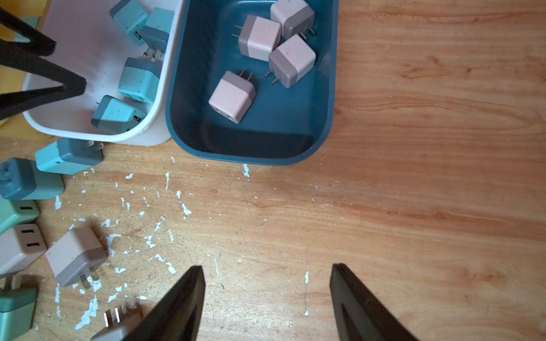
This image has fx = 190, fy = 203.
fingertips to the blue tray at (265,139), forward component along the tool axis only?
17.1 cm
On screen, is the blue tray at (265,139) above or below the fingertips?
above
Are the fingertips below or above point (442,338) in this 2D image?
above
